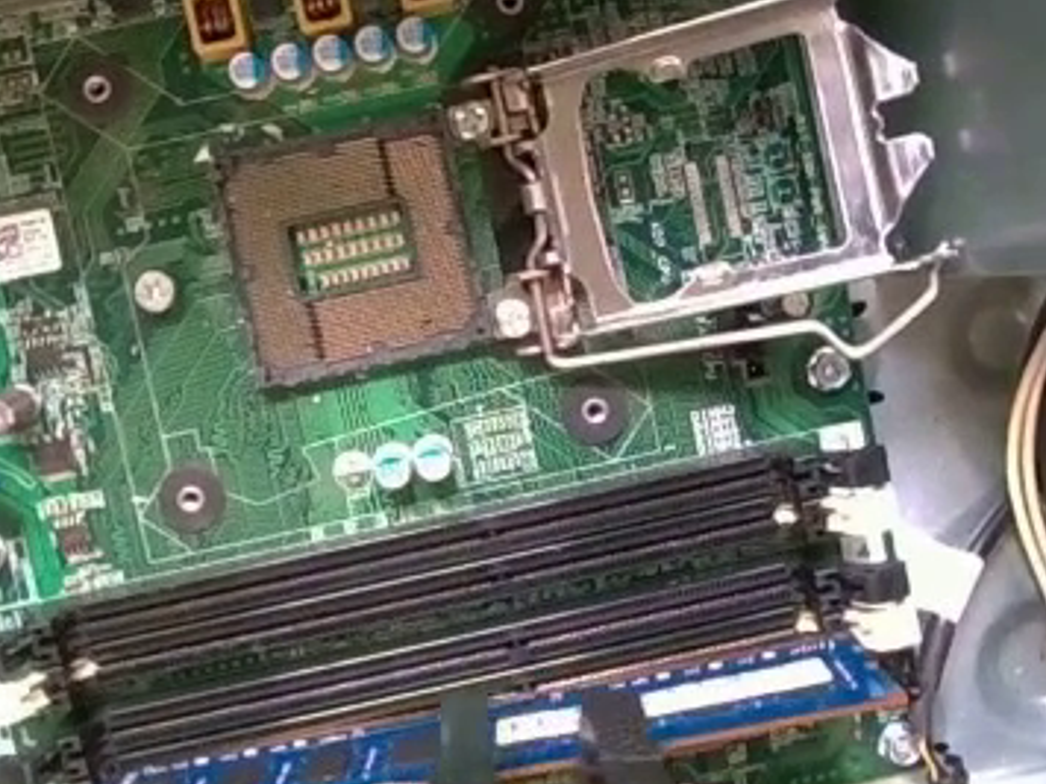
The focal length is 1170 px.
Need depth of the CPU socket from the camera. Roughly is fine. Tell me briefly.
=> It's roughly 21 centimeters from the lens.
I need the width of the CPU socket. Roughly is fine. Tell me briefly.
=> Looks like 4 centimeters.
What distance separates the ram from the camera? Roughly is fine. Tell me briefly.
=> Around 18 centimeters.
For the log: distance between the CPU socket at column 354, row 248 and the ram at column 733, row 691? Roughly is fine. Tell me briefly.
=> Roughly 10 centimeters.
